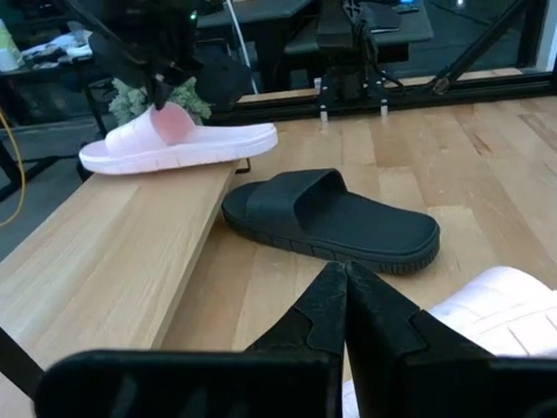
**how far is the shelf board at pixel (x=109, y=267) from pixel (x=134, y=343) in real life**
10.2 centimetres

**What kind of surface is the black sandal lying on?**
It is lying on a light brown wooden surface.

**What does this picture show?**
It shows slide sandals on and around a raised wooden board, seen from a camera near a robot gripper's black jaws.

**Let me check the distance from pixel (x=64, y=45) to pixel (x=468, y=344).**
248.0 centimetres

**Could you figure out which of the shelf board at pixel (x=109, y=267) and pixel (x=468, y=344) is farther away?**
The shelf board at pixel (x=109, y=267)

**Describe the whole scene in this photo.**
A pale pink slide sandal rests on a raised wooden board, with a dark gripper above it, while a black slide lies beside the board on a light wooden surface. Part of another pale shoe shows at the right edge, and dark gripper jaws fill the bottom of the view. Black frames, a leafy plant and other equipment are in the background.

